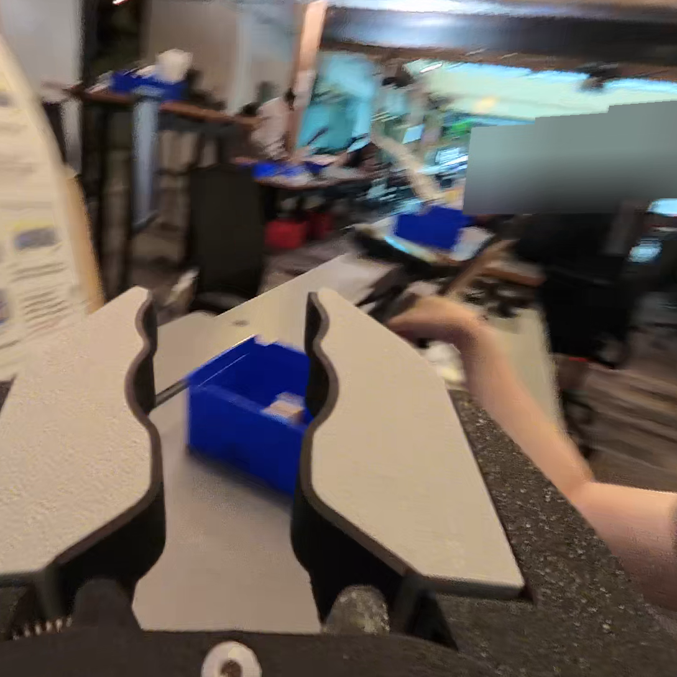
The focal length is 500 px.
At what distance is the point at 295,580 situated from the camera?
49.9 cm

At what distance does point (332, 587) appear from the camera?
7.8 centimetres

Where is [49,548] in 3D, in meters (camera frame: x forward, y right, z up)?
(0.059, -0.037, -0.027)

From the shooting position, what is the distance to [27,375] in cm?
8.3

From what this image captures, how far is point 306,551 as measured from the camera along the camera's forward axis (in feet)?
0.256

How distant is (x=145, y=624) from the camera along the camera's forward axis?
40.4cm

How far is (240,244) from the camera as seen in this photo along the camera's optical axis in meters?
1.782

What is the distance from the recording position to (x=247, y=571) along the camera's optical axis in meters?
0.491

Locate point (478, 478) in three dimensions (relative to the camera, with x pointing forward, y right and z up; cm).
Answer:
(8.2, 2.0, -2.1)

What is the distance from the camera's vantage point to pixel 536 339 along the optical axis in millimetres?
1639

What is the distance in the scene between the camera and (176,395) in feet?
2.445

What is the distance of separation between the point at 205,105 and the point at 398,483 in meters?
3.409

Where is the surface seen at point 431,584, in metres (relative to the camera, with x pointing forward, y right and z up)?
(0.067, 0.010, -0.030)
